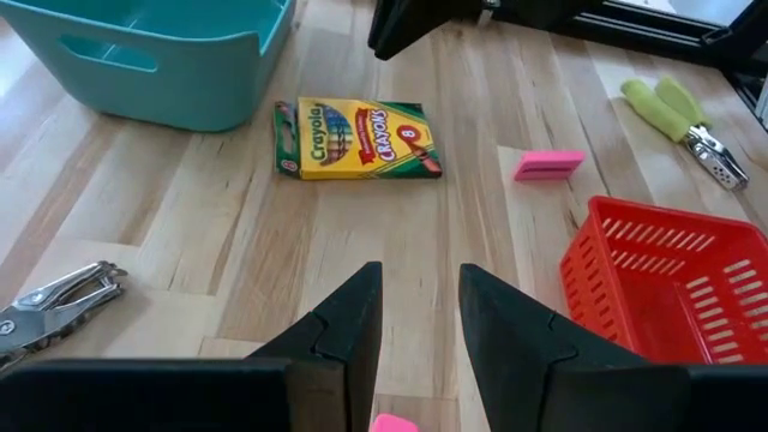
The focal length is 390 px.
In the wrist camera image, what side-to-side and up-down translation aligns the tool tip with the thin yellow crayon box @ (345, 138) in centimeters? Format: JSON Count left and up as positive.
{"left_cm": 4.4, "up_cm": 1.1}

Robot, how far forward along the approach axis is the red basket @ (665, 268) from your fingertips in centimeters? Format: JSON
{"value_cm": 15.3}

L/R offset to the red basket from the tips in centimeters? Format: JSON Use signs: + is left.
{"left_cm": -19.1}

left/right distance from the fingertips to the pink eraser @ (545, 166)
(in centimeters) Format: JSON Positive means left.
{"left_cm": -12.0}

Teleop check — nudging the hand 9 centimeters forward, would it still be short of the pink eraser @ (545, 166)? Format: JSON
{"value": true}

